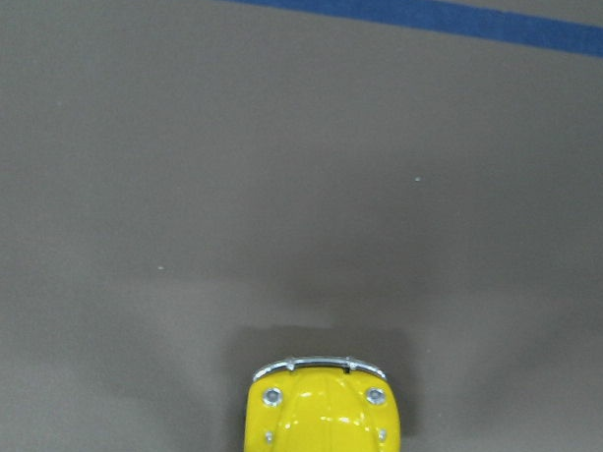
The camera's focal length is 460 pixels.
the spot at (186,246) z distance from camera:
15 centimetres
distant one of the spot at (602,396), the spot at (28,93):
the spot at (602,396)
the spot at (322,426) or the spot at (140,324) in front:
the spot at (322,426)
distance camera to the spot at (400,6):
15 centimetres
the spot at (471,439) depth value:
17 centimetres
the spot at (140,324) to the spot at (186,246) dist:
3 centimetres
